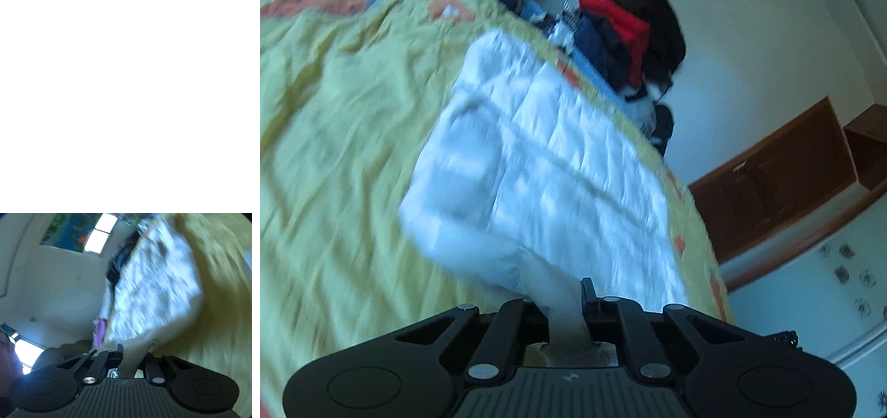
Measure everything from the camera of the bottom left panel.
Can you tell how far pixel (91, 251) is from the camera? No need to be exact. ~7 feet
Estimate, in the real 3D scene, the distance from pixel (84, 328) to pixel (106, 314). No need to be exact. ~5 feet
What distance is pixel (57, 304) from the camera at? No need to be exact. ~7 feet
How far away does pixel (52, 330) sit from the point where this was shot? No need to be exact. ~7 feet
nearer the camera? pixel (106, 314) or pixel (53, 242) pixel (106, 314)
Give the 3D distance separating pixel (52, 330) and pixel (57, 304). No need to be exact. ~2 feet
the depth at pixel (84, 328)? No need to be exact. ~8 feet
